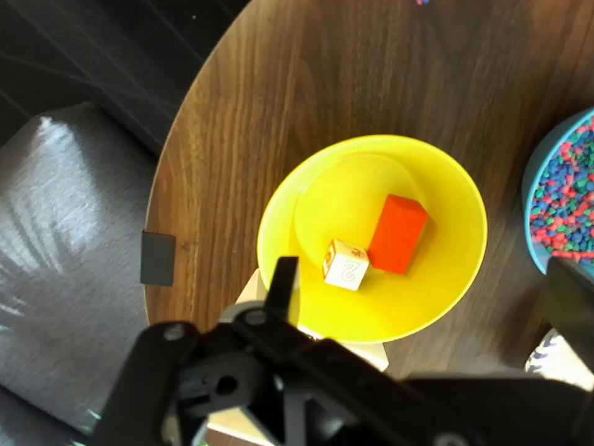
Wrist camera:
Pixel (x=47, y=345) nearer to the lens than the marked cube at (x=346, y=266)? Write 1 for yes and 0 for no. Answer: 0
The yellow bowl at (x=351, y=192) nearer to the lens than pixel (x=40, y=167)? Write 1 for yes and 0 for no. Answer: 1
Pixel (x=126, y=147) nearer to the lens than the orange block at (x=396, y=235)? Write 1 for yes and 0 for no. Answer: 0
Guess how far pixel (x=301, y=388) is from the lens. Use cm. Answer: 9.2
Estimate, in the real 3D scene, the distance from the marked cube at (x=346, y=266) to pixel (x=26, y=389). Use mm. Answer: 1288
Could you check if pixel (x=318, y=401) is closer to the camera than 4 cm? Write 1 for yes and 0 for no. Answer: 0
